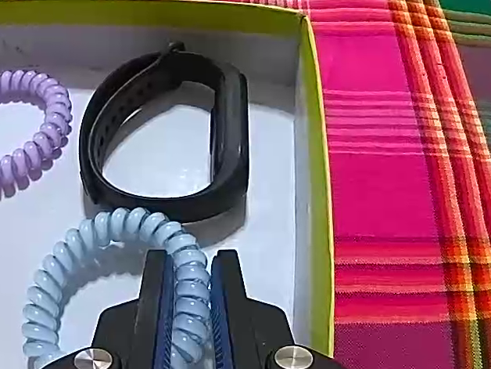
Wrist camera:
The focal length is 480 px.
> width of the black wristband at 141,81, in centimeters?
Maybe 5.3 cm.
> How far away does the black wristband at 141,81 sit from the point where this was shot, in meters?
I'd estimate 0.165 m.
